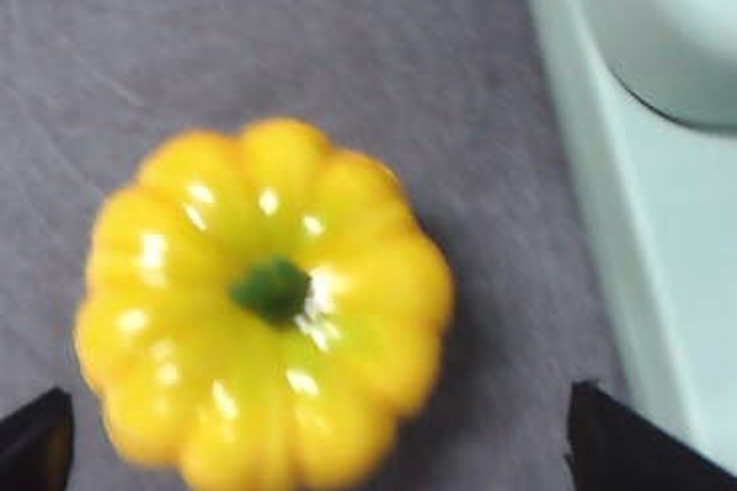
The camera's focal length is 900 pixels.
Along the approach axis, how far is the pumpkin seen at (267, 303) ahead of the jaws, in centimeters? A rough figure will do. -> Counting only the direction the gripper points, the pumpkin seen at (267, 303) is ahead of the jaw tips by 5 centimeters.
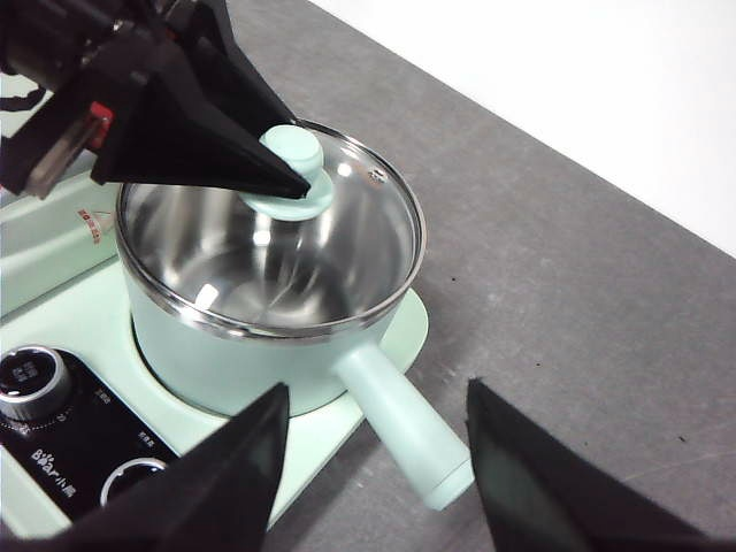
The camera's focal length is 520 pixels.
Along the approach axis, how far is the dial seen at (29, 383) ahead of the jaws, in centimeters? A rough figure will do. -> Counting only the direction the gripper points, the dial seen at (29, 383) is ahead of the jaw tips by 11 centimeters.
